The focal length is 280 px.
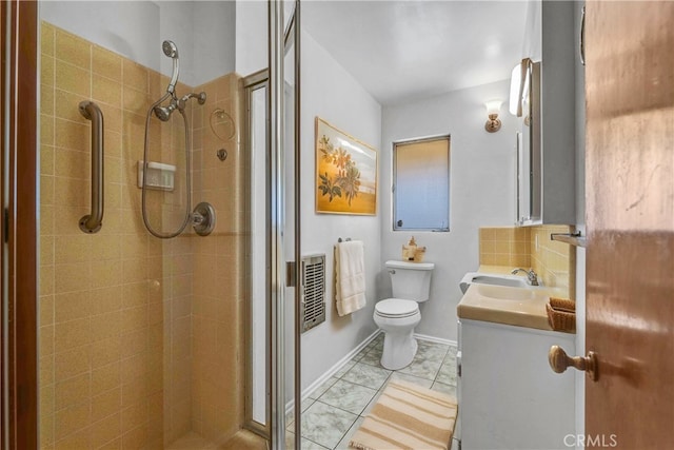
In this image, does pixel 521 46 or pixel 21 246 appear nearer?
pixel 21 246

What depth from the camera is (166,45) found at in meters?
1.29

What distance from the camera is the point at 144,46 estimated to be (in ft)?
4.10

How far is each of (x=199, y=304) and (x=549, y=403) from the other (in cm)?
154

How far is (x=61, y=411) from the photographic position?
39.8 inches

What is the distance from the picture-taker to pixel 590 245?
1.91 feet

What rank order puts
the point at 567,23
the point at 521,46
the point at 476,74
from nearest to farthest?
the point at 567,23 < the point at 521,46 < the point at 476,74

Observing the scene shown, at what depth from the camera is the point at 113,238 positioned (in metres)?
1.17

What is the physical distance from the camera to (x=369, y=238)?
2.86 meters

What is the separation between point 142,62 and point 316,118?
1067 mm

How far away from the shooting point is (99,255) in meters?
1.13

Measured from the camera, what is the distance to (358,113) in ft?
8.71

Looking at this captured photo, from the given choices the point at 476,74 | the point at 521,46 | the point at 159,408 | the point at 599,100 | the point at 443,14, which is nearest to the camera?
the point at 599,100

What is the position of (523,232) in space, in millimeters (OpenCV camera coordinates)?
(1655, 65, 2484)

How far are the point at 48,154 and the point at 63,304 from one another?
529mm

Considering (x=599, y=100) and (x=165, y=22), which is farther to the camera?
(x=165, y=22)

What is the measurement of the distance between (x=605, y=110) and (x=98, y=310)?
1.66 metres

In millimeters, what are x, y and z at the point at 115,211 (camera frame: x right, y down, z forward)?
(-920, -57, 1164)

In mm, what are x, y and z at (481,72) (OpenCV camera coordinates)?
(1259, -1328, 2439)

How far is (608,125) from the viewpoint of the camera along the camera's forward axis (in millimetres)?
480

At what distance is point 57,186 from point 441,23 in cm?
221

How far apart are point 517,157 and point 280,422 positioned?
231 cm

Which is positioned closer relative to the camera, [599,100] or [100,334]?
[599,100]
